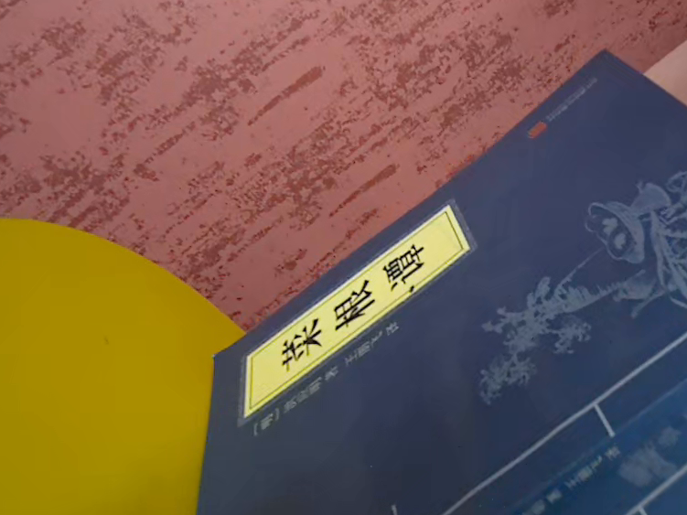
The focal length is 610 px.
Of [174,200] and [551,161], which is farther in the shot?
[174,200]

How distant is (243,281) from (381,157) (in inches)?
5.71

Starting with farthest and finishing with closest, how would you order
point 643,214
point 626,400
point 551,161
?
point 551,161, point 643,214, point 626,400

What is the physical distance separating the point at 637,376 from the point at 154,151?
0.420 metres

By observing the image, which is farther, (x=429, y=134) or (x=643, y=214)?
(x=429, y=134)

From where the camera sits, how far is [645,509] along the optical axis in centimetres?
11.3

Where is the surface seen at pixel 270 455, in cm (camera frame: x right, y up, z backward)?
(-2.0, -5.6, -19.9)

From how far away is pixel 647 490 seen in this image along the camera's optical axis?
114mm

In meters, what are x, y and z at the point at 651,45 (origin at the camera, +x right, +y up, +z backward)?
(0.253, 0.166, -0.467)

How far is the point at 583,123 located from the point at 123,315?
176mm

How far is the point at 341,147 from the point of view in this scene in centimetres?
49.1

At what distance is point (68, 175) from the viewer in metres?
0.494

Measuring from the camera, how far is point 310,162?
0.494 metres

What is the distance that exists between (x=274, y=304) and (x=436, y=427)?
395 millimetres

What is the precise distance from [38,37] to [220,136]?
115 millimetres

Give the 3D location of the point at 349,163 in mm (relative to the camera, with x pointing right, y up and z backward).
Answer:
(9, 68, -496)

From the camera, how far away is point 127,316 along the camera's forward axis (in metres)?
0.254

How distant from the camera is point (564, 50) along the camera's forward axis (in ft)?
1.529

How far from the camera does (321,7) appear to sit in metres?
0.448

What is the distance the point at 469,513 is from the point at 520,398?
0.027m

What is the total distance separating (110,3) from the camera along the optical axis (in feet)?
1.466

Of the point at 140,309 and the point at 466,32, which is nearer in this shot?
the point at 140,309

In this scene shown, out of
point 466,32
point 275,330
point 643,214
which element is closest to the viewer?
point 643,214
